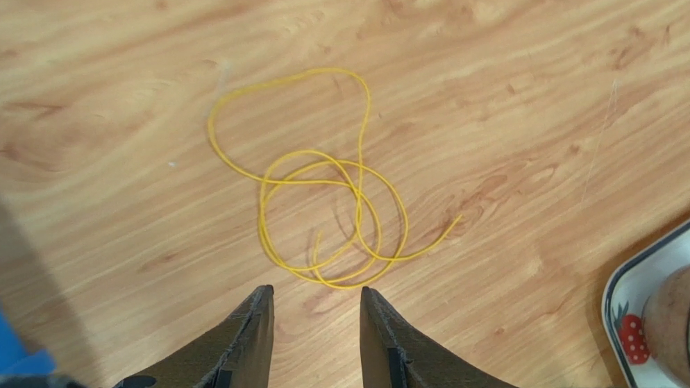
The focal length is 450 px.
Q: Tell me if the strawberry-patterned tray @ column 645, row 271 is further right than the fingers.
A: yes
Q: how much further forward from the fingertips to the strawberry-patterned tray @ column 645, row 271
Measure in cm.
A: 16.8
